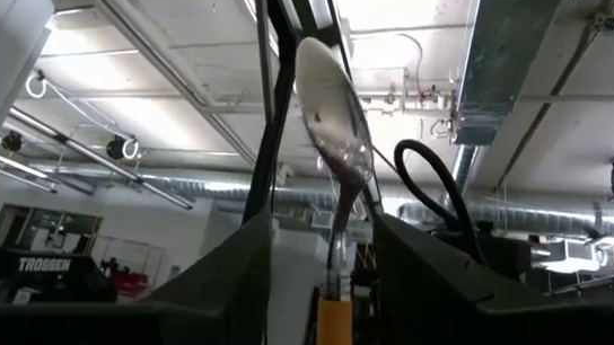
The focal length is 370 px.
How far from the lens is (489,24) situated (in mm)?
2175

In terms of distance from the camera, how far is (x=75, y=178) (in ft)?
19.452

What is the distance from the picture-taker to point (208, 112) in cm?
407.9

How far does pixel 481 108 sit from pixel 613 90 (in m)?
1.273

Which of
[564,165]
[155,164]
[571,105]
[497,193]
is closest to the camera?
[571,105]

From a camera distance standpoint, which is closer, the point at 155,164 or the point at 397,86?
the point at 397,86

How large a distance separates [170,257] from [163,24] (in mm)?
3894

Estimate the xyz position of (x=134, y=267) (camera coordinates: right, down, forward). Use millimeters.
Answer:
(-2682, 1485, 5590)

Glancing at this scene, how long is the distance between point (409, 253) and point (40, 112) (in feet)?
19.339

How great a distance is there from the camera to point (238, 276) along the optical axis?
67 mm

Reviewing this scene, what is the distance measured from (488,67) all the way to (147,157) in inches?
194.91

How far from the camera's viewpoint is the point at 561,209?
4.963m

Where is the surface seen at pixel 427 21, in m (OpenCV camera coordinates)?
(0.901, -1.132, 2.744)

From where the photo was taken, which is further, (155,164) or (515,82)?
(155,164)

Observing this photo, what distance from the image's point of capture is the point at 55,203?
5.721 m

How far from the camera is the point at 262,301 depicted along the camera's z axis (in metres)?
0.088

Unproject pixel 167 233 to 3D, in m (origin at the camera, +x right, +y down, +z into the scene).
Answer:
(-2.304, 1.015, 5.953)

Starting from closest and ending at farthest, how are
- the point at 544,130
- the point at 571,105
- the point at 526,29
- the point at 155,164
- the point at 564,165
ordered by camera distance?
the point at 526,29
the point at 571,105
the point at 544,130
the point at 564,165
the point at 155,164

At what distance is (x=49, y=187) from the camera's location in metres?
5.779

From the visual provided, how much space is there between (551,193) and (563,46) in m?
2.756

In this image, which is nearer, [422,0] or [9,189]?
[422,0]

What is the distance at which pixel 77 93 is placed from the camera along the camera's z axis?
4262 mm

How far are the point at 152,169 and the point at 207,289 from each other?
6134 mm
